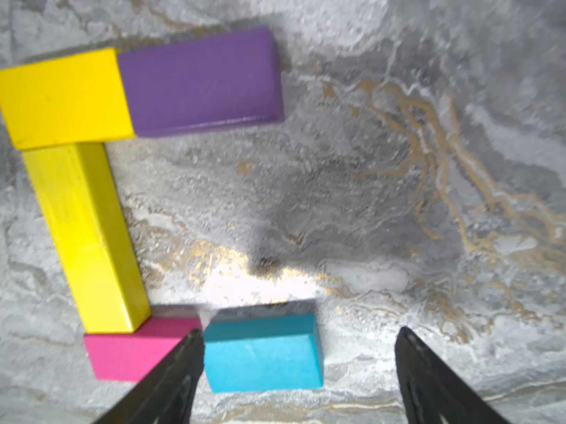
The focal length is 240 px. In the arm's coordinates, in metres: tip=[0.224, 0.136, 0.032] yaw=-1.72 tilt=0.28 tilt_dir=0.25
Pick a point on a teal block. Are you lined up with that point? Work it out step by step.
Teal block: at (263, 356)
Spot straight below the gripper: (309, 300)
Offset right in the picture ≈ -0.021 m
Offset up in the picture ≈ -0.018 m
Picture right, in the arm's axes = (cos(yaw), sin(yaw)) = (cos(-1.72), sin(-1.72)) = (-0.149, -0.989)
Picture up, in the arm's axes = (-sin(yaw), cos(yaw)) = (0.989, -0.149)
Move = offset right * picture right + offset up * picture up = -0.021 * (-0.149, -0.989) + (-0.018) * (0.989, -0.149) = (-0.015, 0.023) m
Goal = tip + move = (0.224, 0.136) + (-0.015, 0.023) = (0.209, 0.159) m
Length of the move = sqrt((-0.015)^2 + 0.023^2) = 0.027 m
Lined up (within 0.02 m)? 0.027 >= 0.02, so no
